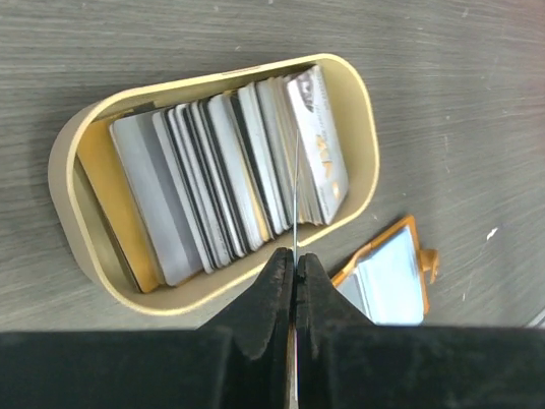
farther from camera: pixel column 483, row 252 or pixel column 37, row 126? pixel column 483, row 252
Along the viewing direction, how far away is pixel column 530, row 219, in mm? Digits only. 573
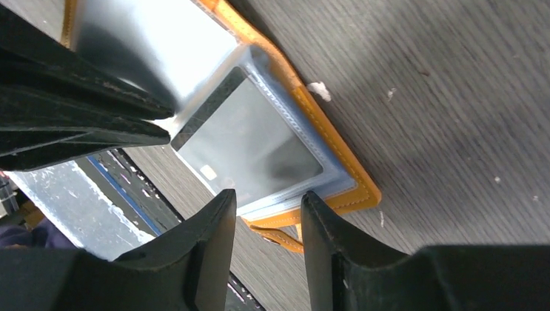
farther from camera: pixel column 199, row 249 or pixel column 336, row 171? pixel column 336, row 171
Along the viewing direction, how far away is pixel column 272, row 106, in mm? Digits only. 125
